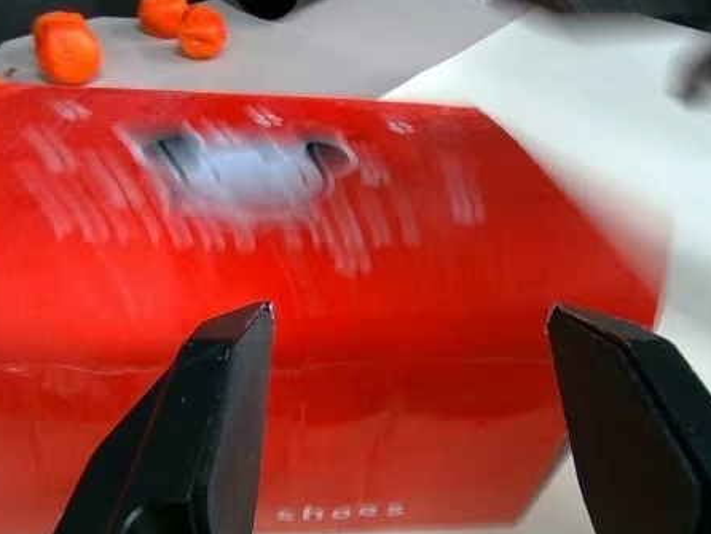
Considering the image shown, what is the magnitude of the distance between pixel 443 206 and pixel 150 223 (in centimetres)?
7.0

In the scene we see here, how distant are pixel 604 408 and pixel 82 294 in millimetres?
98

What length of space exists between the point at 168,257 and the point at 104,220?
0.018 metres

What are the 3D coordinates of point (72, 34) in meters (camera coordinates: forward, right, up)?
(0.378, -0.167, 0.138)

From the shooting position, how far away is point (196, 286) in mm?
130

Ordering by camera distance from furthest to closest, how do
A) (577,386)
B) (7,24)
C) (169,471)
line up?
(7,24) > (577,386) > (169,471)

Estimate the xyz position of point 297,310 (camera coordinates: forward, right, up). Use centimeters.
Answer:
(12.9, -1.2, -0.9)

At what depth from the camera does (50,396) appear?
126mm

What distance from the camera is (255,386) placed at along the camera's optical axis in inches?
3.47

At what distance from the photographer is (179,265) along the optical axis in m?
0.132

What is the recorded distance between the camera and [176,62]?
1.412ft

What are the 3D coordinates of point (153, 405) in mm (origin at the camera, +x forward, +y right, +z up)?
(70, -23, -16)

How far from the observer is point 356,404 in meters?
0.137

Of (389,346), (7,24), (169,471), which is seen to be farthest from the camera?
(7,24)

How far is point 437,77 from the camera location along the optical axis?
0.459 m

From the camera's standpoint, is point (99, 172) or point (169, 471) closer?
point (169, 471)

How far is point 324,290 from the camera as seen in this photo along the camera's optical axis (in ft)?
0.435

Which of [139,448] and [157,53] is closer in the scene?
[139,448]

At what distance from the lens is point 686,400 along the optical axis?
68 mm

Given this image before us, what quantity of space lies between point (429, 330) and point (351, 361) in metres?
0.017

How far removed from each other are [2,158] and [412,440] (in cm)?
11.8

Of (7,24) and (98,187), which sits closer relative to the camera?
(98,187)
